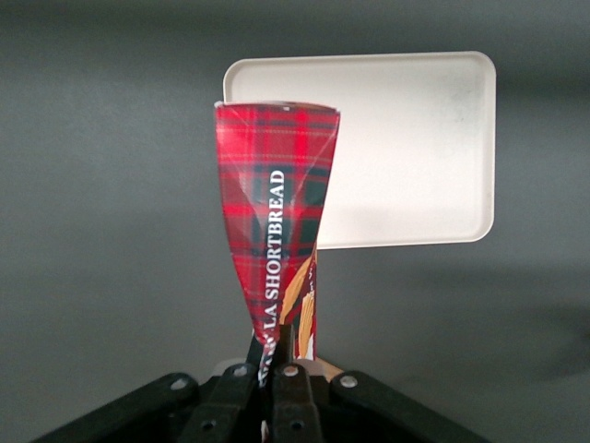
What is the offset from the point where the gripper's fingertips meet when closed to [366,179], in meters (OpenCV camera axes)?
(0.110, -0.119, 0.345)

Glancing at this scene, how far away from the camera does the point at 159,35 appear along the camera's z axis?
0.482 metres

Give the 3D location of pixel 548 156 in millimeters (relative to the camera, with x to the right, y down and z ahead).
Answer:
(359, -100, 509)

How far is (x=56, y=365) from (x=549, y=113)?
0.808 m

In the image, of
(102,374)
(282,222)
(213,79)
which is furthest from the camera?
(102,374)

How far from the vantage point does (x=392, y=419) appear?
9.1 cm

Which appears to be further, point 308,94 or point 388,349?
point 388,349

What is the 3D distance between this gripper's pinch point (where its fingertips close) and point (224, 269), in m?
0.370

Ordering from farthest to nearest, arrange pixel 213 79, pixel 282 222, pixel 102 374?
1. pixel 102 374
2. pixel 213 79
3. pixel 282 222

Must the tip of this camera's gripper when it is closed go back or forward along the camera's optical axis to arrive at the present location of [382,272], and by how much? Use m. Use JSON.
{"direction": "forward", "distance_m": 0.362}

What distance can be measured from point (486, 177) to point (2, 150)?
0.683 metres

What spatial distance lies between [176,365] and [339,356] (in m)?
0.247

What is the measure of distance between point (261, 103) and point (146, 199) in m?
0.447

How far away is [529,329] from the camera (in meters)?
0.540

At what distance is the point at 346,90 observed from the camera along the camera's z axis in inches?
19.43

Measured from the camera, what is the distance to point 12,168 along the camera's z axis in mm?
499

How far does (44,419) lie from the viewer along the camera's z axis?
0.544 meters

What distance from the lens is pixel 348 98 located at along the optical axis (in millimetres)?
495

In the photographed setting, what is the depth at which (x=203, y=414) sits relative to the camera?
89 mm

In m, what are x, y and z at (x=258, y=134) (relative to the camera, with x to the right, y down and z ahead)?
(-0.012, -0.028, 0.110)

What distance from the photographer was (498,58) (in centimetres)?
49.2

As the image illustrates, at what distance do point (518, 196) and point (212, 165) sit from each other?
0.443 metres

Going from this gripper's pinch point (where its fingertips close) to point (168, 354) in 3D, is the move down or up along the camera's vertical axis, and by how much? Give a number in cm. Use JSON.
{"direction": "down", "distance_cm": 14.1}

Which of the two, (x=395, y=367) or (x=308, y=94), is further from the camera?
(x=395, y=367)

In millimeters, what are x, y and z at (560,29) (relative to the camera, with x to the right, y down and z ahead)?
(361, -270, 489)

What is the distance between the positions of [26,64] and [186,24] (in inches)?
8.82

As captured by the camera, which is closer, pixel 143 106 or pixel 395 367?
pixel 143 106
